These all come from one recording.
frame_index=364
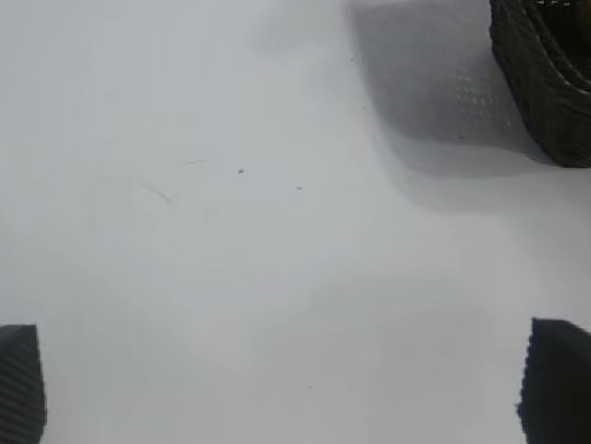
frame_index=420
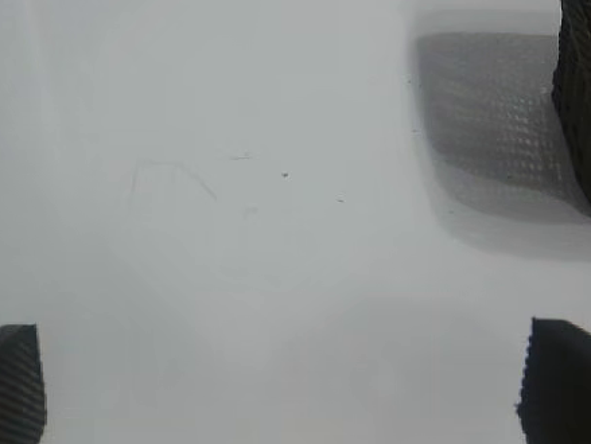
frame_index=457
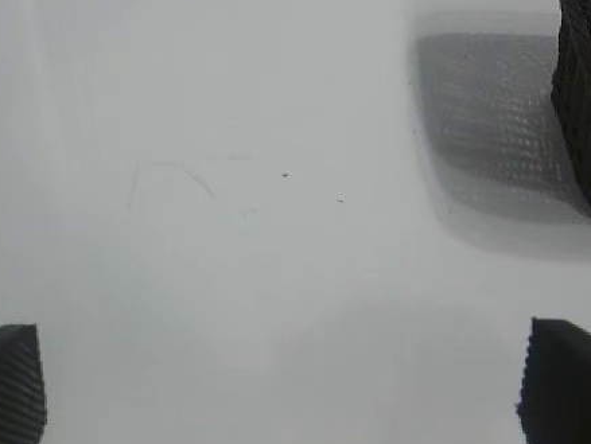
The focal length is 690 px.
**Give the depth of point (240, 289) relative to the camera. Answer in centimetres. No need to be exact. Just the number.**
43

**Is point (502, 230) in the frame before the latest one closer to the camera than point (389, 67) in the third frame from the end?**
Yes.

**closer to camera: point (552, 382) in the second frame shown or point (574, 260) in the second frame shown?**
point (552, 382) in the second frame shown

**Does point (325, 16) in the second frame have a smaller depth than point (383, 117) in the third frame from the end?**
No.

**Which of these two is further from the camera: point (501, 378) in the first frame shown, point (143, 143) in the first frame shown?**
point (143, 143) in the first frame shown

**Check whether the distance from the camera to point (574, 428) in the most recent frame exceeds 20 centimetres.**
No.

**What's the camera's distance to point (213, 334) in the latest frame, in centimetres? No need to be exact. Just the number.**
41

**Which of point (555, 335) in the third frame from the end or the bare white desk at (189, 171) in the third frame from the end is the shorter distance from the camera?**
point (555, 335) in the third frame from the end

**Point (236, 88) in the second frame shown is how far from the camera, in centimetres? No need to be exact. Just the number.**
53

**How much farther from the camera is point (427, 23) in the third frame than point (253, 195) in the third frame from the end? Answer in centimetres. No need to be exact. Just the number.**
11

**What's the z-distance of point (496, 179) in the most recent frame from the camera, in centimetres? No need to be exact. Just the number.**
49

